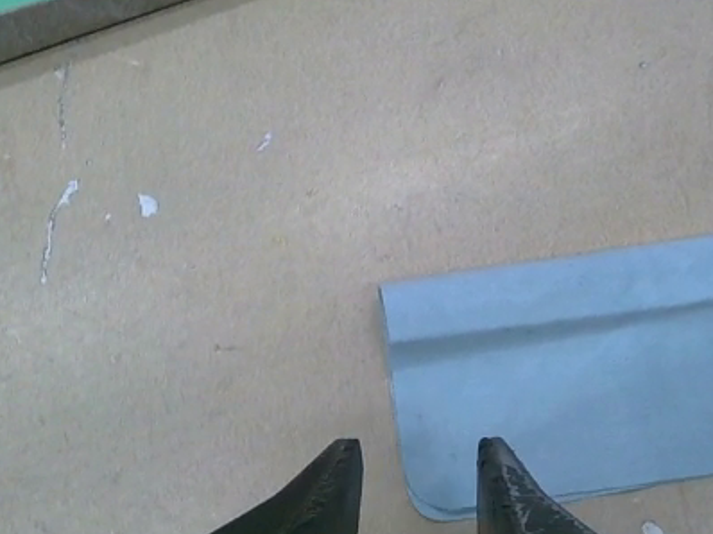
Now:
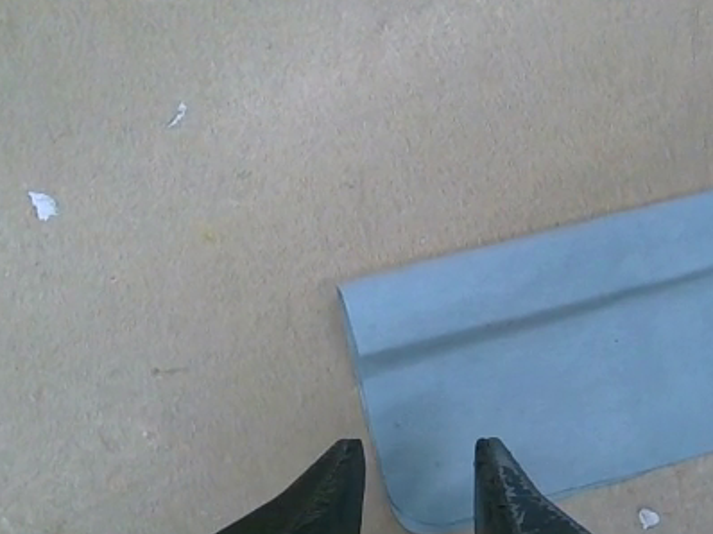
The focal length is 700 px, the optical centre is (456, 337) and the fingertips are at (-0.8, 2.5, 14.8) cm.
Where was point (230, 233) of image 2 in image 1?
[293, 239]
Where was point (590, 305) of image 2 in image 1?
[603, 323]
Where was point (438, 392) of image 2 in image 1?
[459, 389]
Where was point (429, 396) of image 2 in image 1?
[450, 392]
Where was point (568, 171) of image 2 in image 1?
[591, 209]
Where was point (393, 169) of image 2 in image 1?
[437, 197]
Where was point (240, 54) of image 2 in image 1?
[320, 99]
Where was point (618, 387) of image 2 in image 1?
[627, 402]
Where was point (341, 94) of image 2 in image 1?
[399, 134]
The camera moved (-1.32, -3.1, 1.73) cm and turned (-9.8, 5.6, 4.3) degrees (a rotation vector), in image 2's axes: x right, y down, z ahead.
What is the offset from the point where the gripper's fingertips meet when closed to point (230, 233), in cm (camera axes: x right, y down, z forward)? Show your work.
Match in image 1: (293, 239)
Lens distortion: small
Corrected for the turn = (293, 239) rotated by (9.8, -5.6, -4.3) degrees = (199, 124)
Parallax in y = 124 - 233 = -109 px
Pixels from centre = 124 - 337 = -213 px
Depth = (focal length * move down - pixels from centre * move ahead) / parallax = (700 * (-3.1) - (-213) * 1.73) / (-109) = (-2170 - (-368.49)) / (-109) = -1801.51 / (-109) = 16.5 cm
Right of the camera = (x - centre x) * depth / focal length = (230 - 456) * 16.5 / 700 = -5.3 cm
Down from the camera = (y - centre y) * depth / focal length = (233 - 337) * 16.5 / 700 = -2.5 cm
Offset = (right, down, depth) - fingertips = (-5.3, -2.5, 16.5) - (-0.8, 2.5, 14.8) = (-4.5, -5.0, 1.7) cm
Would the fingertips close on that exact spot? no
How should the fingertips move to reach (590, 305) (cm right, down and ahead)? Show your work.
Match in image 1: (603, 323)
Lens distortion: small
Corrected for the turn = (603, 323) rotated by (9.8, -5.6, -4.3) degrees = (529, 194)
Parallax in y = 194 - 305 = -111 px
Pixels from centre = 194 - 337 = -143 px
Depth = (focal length * move down - pixels from centre * move ahead) / parallax = (700 * (-3.1) - (-143) * 1.73) / (-111) = (-2170 - (-247.39)) / (-111) = -1922.61 / (-111) = 17.3 cm
Right of the camera = (x - centre x) * depth / focal length = (590 - 456) * 17.3 / 700 = 3.3 cm
Down from the camera = (y - centre y) * depth / focal length = (305 - 337) * 17.3 / 700 = -0.8 cm
Offset = (right, down, depth) - fingertips = (3.3, -0.8, 17.3) - (-0.8, 2.5, 14.8) = (4.1, -3.3, 2.5) cm
Would the fingertips close on that exact spot? no
